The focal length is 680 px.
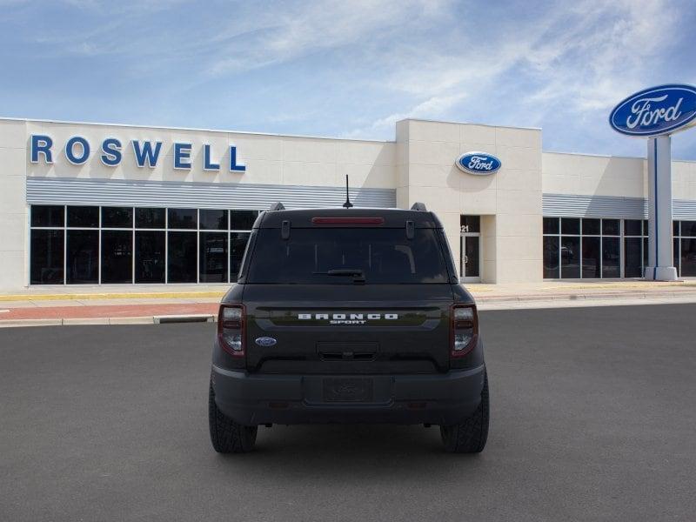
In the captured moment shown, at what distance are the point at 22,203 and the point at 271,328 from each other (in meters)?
22.6

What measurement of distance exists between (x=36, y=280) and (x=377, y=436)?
21.7m

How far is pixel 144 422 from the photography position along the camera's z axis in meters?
6.34

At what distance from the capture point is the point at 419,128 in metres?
27.8

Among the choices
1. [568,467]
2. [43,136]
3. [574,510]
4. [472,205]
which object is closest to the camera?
[574,510]

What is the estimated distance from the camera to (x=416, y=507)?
4.15m

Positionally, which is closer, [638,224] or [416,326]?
[416,326]

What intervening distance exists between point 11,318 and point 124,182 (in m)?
10.8

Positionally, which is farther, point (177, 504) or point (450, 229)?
point (450, 229)

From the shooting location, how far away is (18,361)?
32.5 ft

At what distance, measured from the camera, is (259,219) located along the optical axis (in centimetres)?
509

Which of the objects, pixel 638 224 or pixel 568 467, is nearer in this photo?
pixel 568 467

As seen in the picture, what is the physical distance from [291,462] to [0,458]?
226cm

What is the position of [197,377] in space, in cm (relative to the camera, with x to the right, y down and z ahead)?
(-190, 147, 855)

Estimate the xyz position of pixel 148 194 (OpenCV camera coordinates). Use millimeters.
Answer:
(-7509, -2503, 25406)

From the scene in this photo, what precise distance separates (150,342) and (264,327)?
8.06 metres

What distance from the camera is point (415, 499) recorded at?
4285 millimetres

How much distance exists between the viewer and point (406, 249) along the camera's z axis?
4863mm

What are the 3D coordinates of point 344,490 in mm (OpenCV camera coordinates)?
(-20, 1519, 4477)

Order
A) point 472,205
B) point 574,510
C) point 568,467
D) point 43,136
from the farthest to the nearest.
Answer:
point 472,205 → point 43,136 → point 568,467 → point 574,510

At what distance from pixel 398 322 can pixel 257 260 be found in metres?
1.12

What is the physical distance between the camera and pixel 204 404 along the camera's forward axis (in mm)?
7031

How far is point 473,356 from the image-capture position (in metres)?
4.64
